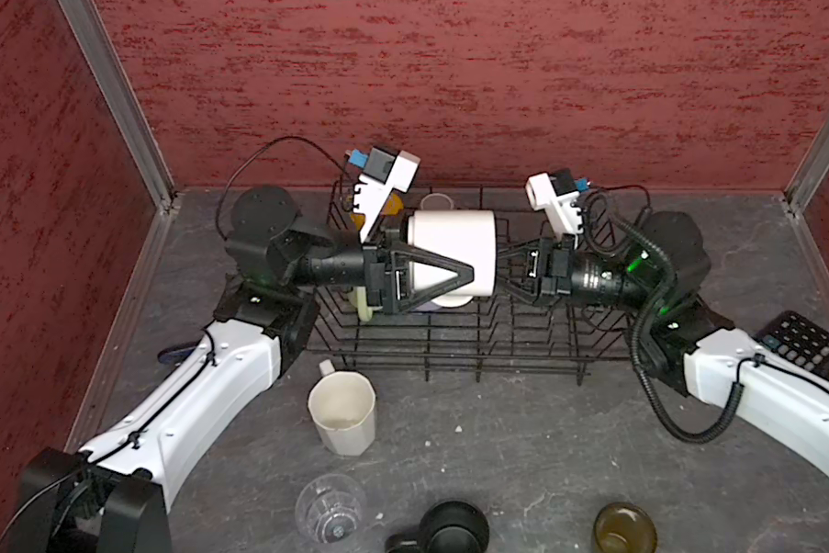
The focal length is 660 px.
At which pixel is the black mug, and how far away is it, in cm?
(453, 535), 83.4 cm
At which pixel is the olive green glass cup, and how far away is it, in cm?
(623, 536), 84.3 cm
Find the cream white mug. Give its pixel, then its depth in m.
(341, 404), 0.908 m
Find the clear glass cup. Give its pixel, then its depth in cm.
(330, 507), 86.0 cm
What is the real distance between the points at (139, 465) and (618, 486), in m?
0.643
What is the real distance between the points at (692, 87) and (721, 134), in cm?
12.7
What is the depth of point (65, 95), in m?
0.966
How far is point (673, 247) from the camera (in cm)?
61.1
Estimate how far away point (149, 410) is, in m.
0.495
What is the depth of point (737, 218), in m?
1.214
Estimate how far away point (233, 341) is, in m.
0.576
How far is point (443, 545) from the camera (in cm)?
83.3
